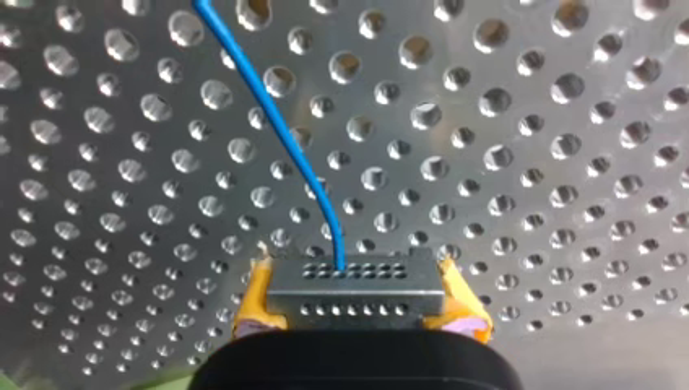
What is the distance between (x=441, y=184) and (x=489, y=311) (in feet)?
0.235

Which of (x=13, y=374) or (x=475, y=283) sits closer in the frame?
(x=475, y=283)

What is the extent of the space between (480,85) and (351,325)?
7.8cm

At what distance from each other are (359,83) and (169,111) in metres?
0.061

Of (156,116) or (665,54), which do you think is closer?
(665,54)

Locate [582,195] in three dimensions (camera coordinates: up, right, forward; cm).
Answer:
(0.4, 7.9, 16.5)

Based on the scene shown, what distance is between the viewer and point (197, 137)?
6.23 inches

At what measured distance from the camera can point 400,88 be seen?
14.3 centimetres

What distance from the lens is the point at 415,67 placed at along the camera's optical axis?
13.9 centimetres

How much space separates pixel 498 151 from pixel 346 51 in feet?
0.195

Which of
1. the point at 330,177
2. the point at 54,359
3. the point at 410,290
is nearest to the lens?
the point at 410,290

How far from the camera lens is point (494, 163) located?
0.161m

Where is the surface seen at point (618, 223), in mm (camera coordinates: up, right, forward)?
(-5, 97, 175)

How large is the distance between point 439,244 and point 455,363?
0.352 feet

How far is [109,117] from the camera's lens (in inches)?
6.15

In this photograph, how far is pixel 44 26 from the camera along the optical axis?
137 mm

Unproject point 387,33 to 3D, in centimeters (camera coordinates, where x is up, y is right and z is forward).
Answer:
(4.8, 1.1, 13.3)

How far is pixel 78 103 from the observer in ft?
0.499

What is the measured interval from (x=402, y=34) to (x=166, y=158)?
8.7 cm

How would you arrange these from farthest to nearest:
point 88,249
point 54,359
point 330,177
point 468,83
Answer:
1. point 54,359
2. point 88,249
3. point 330,177
4. point 468,83

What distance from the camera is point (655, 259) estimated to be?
0.599 ft

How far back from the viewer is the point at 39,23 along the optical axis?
13.6 cm
